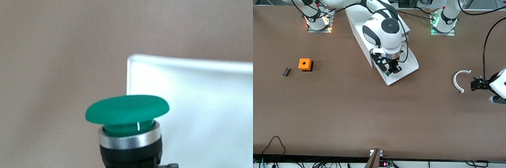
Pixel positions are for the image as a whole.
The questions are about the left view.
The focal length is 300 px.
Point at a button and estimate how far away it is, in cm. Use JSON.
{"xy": [127, 110], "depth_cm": 13.2}
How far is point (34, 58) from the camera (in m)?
0.371
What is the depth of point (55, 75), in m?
0.372
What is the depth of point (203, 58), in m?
0.351
